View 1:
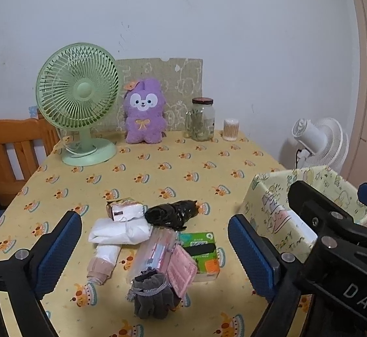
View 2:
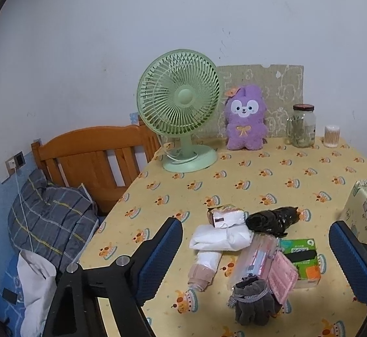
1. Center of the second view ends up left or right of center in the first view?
Left
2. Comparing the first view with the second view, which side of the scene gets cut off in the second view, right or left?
Right
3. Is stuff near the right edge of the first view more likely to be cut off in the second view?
Yes
